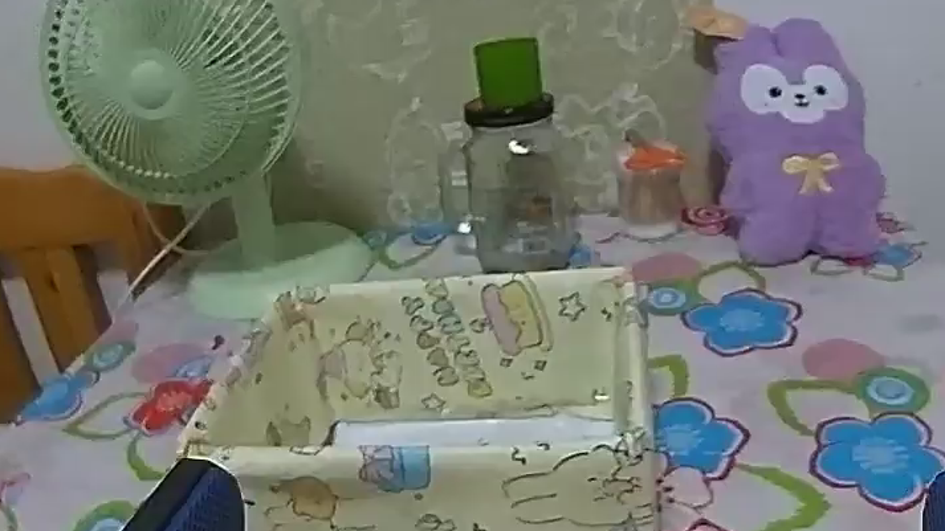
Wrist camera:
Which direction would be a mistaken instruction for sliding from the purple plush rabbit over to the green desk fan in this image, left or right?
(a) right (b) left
a
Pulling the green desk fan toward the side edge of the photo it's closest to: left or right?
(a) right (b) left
b
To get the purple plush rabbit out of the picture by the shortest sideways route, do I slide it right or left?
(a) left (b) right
b
